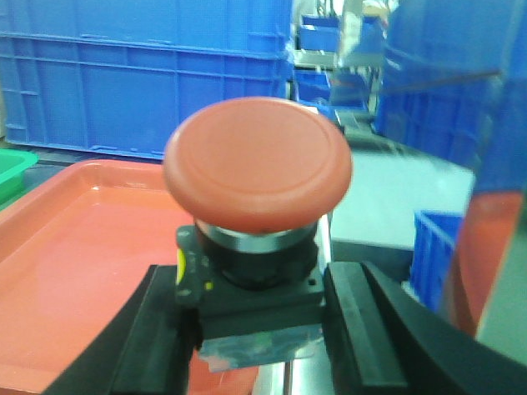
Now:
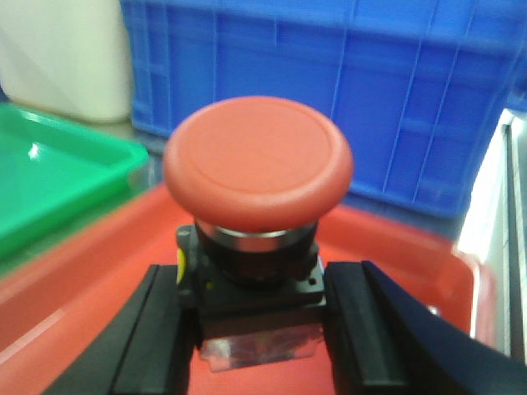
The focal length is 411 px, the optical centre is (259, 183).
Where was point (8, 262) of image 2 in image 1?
out of view
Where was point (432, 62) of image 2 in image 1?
[232, 69]
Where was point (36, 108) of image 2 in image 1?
out of view
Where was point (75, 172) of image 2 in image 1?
out of view
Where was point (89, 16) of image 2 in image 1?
out of view
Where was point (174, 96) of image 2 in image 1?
[46, 112]
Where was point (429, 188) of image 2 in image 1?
hidden
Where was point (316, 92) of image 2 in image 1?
[163, 95]
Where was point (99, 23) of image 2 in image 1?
out of view
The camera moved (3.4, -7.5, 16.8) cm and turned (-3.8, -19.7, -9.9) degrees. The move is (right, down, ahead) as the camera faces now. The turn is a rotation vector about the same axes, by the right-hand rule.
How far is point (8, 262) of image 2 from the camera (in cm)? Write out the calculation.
Same point in image 1: out of view, so can't triangulate
Depth ≈ 28.3 cm
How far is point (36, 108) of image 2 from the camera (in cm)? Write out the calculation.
Same point in image 1: out of view, so can't triangulate
Depth ≈ 59.5 cm
